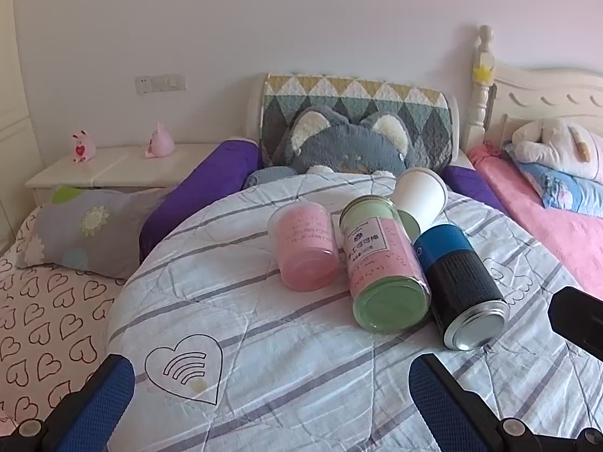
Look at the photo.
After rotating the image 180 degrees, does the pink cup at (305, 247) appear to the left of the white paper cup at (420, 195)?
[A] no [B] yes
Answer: A
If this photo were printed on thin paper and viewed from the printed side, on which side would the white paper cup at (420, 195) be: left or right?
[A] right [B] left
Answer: A
